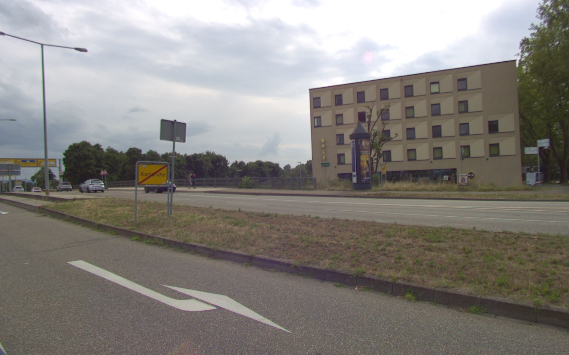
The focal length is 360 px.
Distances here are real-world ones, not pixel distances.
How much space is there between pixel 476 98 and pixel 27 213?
46.9m

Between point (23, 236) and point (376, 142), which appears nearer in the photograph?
point (23, 236)

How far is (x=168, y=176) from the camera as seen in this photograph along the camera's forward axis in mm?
10538

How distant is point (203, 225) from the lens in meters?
9.03

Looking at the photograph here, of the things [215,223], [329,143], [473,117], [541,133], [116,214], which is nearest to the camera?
[215,223]

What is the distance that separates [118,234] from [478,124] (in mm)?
45772

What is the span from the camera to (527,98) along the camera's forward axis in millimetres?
53804

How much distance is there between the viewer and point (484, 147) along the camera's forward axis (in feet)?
145

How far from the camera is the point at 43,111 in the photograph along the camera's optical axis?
23266 mm

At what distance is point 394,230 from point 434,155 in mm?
43227

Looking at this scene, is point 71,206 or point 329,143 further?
point 329,143

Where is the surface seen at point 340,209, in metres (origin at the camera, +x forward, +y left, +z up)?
(13.76, -2.12, -1.19)

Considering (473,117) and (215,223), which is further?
(473,117)

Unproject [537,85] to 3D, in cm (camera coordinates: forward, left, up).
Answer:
(5052, -3502, 1248)

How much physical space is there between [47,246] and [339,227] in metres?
6.43

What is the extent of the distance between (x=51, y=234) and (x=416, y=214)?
35.2 ft

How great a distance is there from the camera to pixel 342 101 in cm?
5063

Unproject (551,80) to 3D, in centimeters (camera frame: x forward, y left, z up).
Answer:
(3838, -2811, 1002)

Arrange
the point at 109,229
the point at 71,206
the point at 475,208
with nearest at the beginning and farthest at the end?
the point at 109,229 < the point at 475,208 < the point at 71,206

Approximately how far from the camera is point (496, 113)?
43.9 metres

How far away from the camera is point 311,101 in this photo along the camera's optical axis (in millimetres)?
52185

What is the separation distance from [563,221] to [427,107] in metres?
40.4

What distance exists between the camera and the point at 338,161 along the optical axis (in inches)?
2010
